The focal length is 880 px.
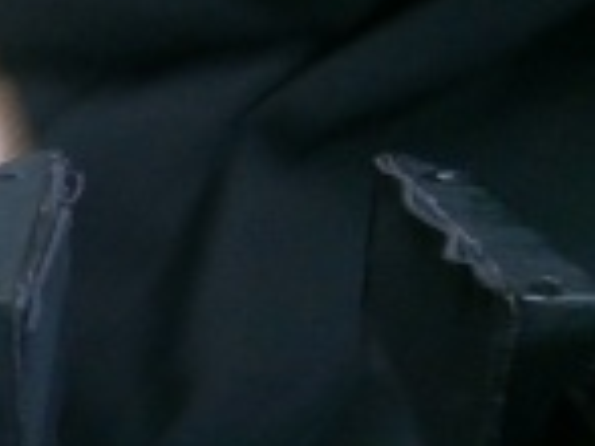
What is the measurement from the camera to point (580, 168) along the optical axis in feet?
0.918

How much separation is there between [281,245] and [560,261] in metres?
0.141

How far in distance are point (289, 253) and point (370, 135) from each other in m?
0.047

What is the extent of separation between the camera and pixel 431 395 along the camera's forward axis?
0.097 m

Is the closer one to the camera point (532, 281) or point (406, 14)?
point (532, 281)

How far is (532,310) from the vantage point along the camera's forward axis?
80 millimetres

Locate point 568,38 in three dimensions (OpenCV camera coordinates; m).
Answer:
(0.079, -0.055, 0.280)

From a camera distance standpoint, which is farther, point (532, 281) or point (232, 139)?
point (232, 139)

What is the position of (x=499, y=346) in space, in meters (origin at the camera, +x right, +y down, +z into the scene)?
(0.017, 0.011, 0.082)

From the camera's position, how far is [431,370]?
0.097 meters

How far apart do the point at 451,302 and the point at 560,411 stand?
0.048ft

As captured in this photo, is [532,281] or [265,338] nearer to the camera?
[532,281]

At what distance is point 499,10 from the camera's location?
261mm

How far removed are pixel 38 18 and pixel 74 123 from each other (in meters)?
0.028

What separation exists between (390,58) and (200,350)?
101 mm

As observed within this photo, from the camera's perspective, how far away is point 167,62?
23.3 cm

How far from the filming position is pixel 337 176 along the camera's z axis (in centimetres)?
24.3

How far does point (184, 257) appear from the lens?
21.3cm

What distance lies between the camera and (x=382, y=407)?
0.216 meters

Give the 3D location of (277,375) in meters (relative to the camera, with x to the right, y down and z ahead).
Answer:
(-0.006, 0.036, 0.210)
